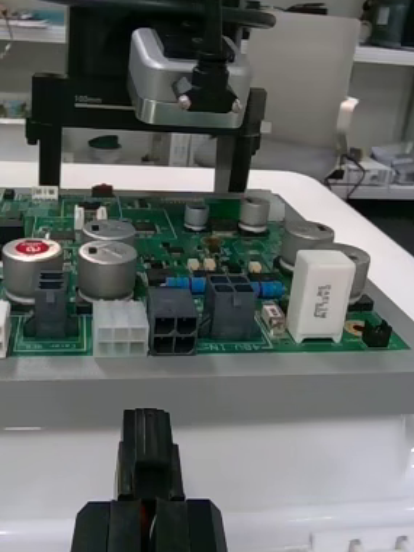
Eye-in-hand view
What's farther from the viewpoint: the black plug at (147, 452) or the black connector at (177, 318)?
the black connector
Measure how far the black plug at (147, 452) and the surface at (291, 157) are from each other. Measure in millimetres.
2111 mm
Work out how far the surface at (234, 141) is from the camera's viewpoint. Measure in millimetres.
300 mm
